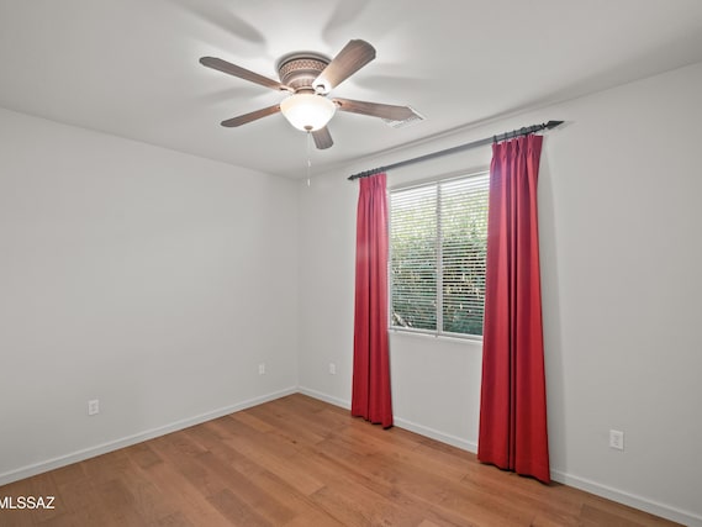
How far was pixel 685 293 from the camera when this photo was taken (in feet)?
6.76

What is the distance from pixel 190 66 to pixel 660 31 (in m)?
2.45

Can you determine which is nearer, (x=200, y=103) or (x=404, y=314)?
(x=200, y=103)

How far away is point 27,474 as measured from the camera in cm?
240

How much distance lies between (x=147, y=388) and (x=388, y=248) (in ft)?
8.47

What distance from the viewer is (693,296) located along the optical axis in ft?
6.68

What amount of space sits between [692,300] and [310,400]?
11.3 feet

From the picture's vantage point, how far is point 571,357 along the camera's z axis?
2.41 m

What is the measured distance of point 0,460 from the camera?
7.58ft

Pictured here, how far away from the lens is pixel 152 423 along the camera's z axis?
10.1 feet

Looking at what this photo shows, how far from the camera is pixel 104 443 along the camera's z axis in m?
2.77

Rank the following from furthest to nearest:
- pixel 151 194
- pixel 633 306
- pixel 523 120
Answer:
pixel 151 194, pixel 523 120, pixel 633 306

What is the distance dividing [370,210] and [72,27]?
8.26 ft

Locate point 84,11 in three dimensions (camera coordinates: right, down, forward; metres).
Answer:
(-1.21, -1.14, 1.53)

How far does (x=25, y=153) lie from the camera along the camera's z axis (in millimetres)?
2469

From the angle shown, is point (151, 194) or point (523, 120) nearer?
point (523, 120)

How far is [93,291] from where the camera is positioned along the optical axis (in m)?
2.77

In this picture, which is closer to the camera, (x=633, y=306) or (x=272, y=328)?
(x=633, y=306)

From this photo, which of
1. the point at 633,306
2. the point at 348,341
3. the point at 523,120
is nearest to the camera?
the point at 633,306

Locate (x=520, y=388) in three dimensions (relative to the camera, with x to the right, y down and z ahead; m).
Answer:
(1.21, 0.90, 2.51)

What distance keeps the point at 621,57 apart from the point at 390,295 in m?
2.40

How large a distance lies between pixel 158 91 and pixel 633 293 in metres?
3.29

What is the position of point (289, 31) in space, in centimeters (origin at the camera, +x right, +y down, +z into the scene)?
(-31, -115, 170)
